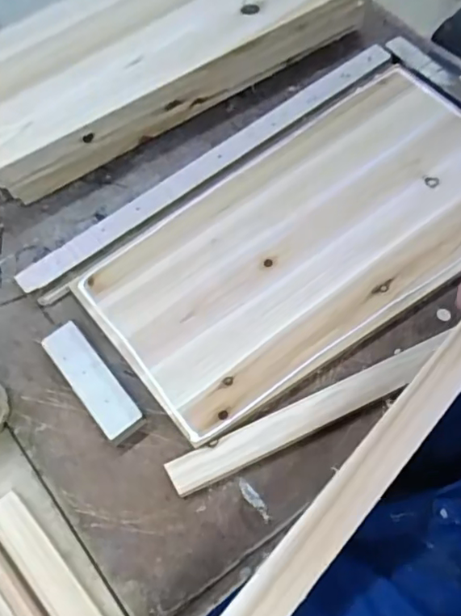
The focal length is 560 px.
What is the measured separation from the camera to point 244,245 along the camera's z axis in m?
0.516

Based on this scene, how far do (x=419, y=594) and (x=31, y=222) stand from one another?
50.1 cm

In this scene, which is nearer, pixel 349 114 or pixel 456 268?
pixel 456 268

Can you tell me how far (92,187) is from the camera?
584 millimetres

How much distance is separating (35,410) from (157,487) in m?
0.123

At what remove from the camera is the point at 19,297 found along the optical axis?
1.684ft

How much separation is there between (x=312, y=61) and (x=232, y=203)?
218mm

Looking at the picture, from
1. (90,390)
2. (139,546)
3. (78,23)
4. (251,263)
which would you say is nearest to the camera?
(139,546)

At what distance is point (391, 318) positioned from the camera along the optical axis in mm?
475

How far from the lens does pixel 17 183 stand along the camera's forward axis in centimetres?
55.3

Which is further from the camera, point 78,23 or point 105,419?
point 78,23

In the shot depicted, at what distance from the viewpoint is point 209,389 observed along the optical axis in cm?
44.8

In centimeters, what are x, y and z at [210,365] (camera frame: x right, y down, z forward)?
(-1.6, 4.9, 45.9)

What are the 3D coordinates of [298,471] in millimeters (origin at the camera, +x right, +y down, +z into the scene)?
(53, 127, 417)

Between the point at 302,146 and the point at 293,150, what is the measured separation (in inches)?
0.41

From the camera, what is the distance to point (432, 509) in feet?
1.554

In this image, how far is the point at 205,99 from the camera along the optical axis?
60.5 centimetres

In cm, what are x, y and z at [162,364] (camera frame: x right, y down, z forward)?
(-5.5, 4.8, 46.2)

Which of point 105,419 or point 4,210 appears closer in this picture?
point 105,419

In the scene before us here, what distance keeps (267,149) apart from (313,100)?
0.074 m

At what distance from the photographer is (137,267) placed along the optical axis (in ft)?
1.687

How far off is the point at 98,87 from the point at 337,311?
0.318 m

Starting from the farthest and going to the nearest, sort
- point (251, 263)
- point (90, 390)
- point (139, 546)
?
1. point (251, 263)
2. point (90, 390)
3. point (139, 546)
